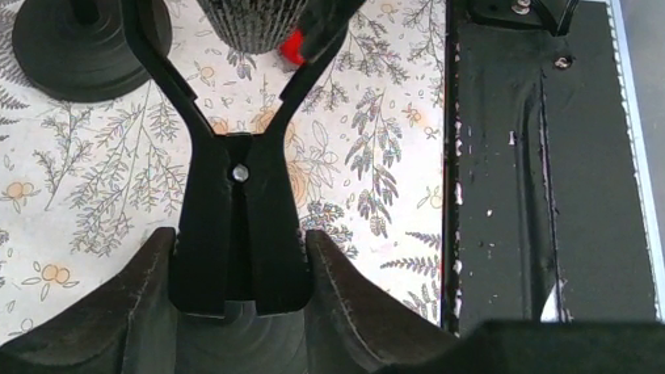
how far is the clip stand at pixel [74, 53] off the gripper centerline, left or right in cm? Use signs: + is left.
12.1

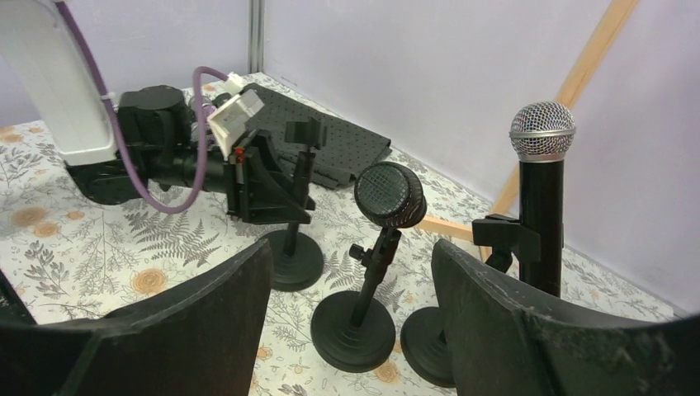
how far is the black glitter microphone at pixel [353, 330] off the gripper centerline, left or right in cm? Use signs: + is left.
-0.1

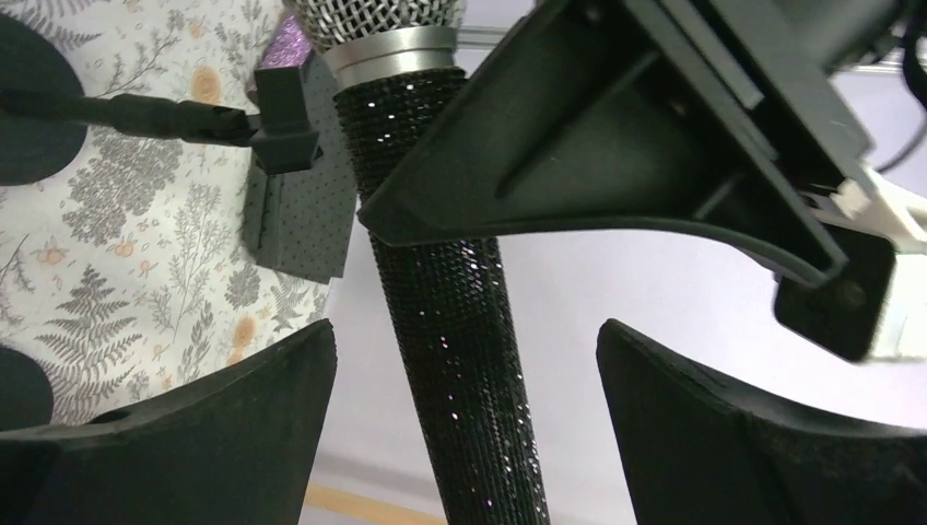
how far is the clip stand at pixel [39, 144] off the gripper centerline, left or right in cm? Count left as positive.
29.6

